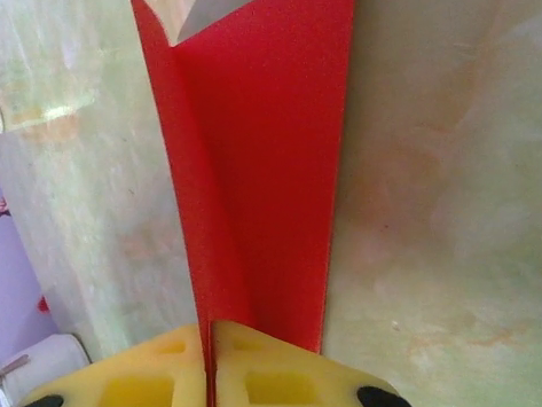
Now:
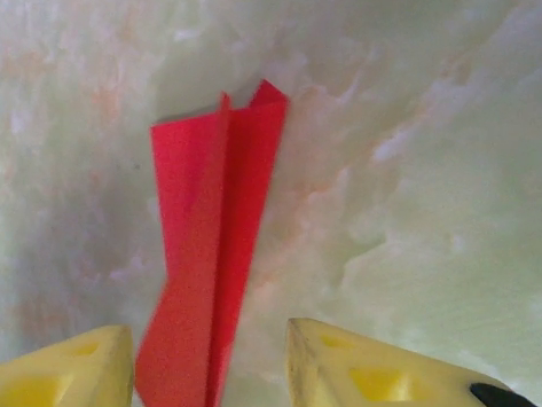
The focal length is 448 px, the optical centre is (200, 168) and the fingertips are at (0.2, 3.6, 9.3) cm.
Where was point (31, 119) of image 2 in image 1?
[82, 48]
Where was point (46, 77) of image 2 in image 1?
out of view
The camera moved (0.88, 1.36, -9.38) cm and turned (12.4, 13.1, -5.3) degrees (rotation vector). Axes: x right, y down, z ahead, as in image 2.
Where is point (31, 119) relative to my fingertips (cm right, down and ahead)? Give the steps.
In image 1: (82, 48)
Lens distortion: small
Without the rotation = (82, 48) rotated by (-12.4, -13.1, 5.3) degrees = (-22, 126)
Shift in x = -22 − 31 = -53 px
Pixels from centre = -22 − 200 = -222 px
Depth = (focal length × move right − pixels from centre × move ahead) ÷ shift = (448 × 0.88 − (-222) × (-9.38)) ÷ (-53) = (394.24 − 2082.36) ÷ (-53) = -1688.12 ÷ (-53) = 31.9 cm
Right of the camera = (x − centre x) × depth ÷ focal length = (31 − 200) × 31.9 ÷ 448 = -12.0 cm
Down from the camera = (y − centre y) × depth ÷ focal length = (119 − 168) × 31.9 ÷ 448 = -3.5 cm
From the fingertips = (right, down, depth) − fingertips = (-12.0, -3.5, 31.9) − (0.2, 3.6, 9.3) = (-12.2, -7.1, 22.6) cm
Is that point where the fingertips would close? no
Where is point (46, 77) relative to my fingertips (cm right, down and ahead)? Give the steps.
In image 1: out of view, so can't triangulate
Depth by eye ≈ 30.0 cm
Right of the camera = (x − centre x) × depth ÷ focal length = (46 − 200) × 30.0 ÷ 448 = -10.3 cm
Down from the camera = (y − centre y) × depth ÷ focal length = (77 − 168) × 30.0 ÷ 448 = -6.1 cm
From the fingertips = (right, down, depth) − fingertips = (-10.3, -6.1, 30.0) − (0.2, 3.6, 9.3) = (-10.5, -9.7, 20.7) cm
Is that point where the fingertips would close? no
